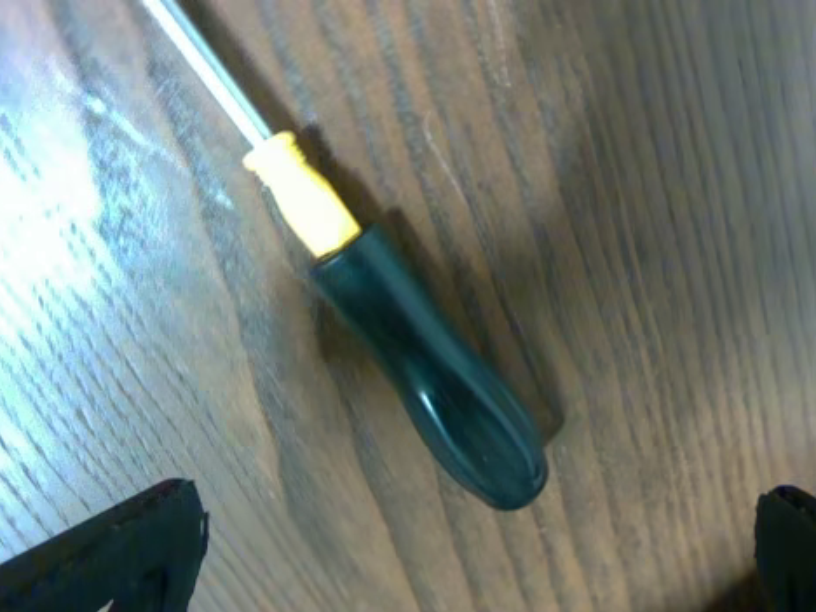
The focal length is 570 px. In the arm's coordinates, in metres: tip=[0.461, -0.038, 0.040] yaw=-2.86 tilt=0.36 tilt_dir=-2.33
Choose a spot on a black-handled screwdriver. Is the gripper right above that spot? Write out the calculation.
Black-handled screwdriver: at (475, 426)
Spot straight below the gripper: (433, 432)
Gap right in the picture ≈ 0.009 m
Gap up in the picture ≈ 0.000 m
Picture right, in the arm's axes = (cos(yaw), sin(yaw)) = (cos(-2.86), sin(-2.86)) = (-0.961, -0.278)
Picture up, in the arm's axes = (-sin(yaw), cos(yaw)) = (0.278, -0.961)
Move = gap right · picture right + gap up · picture up = 0.009 · (-0.961, -0.278) + 0.000 · (0.278, -0.961) = (-0.009, -0.003) m
Goal = tip + move = (0.461, -0.038) + (-0.009, -0.003) = (0.452, -0.041) m
Distance to move = √((-0.009)² + (-0.003)²) = 0.009 m
Lined up (within 0.02 m)? 0.009 < 0.02, so yes
